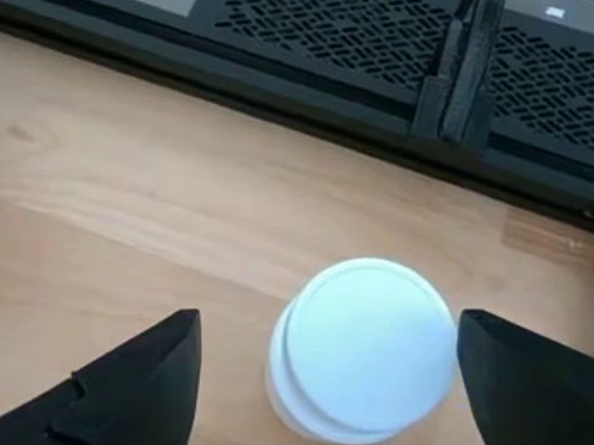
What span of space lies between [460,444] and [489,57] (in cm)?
12.8

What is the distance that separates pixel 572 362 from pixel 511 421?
1.4cm

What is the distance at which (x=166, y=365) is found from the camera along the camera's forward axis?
81 millimetres

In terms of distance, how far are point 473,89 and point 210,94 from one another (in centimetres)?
9.3

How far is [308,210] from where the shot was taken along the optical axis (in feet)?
0.658

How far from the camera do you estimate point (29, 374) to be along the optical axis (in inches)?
6.74

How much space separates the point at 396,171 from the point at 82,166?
116mm

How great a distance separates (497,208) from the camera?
8.16 inches

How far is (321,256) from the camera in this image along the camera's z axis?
0.638 ft

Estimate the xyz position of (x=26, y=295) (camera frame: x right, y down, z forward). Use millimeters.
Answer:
(-91, 25, 180)

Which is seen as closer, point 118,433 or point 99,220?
point 118,433

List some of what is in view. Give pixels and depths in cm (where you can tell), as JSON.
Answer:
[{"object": "white pill bottle", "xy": [362, 352]}, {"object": "dark frame rail", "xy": [236, 89], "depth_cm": 20.1}]

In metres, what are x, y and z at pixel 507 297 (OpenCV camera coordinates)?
(0.073, 0.026, 0.195)

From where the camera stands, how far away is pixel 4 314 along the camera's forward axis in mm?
177

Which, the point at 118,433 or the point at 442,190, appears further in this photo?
the point at 442,190

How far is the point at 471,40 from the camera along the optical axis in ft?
0.625

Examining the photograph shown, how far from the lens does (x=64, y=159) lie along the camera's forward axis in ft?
0.652

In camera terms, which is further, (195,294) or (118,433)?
(195,294)
